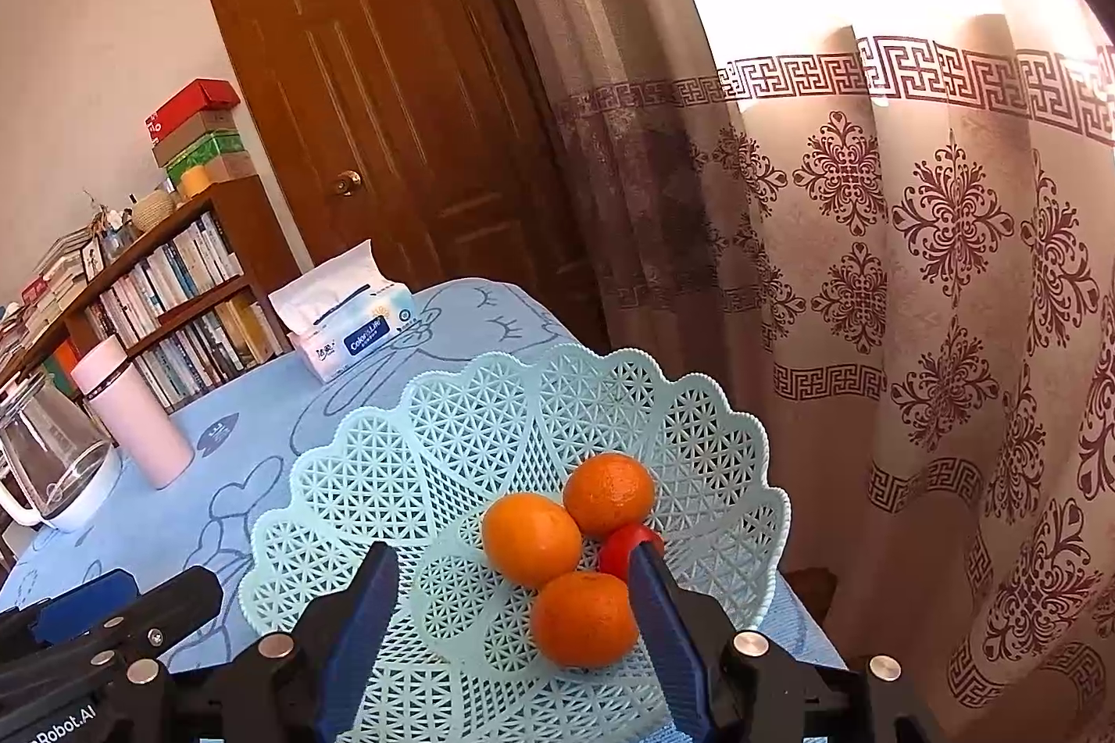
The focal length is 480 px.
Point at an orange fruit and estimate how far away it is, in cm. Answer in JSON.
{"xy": [534, 541], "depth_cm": 17.9}
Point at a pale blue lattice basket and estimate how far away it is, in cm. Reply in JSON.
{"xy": [464, 703], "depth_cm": 15.5}
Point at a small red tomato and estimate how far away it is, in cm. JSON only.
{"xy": [616, 551], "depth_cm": 17.7}
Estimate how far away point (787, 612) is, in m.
0.151
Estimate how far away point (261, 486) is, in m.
0.336
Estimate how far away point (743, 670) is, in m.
0.068
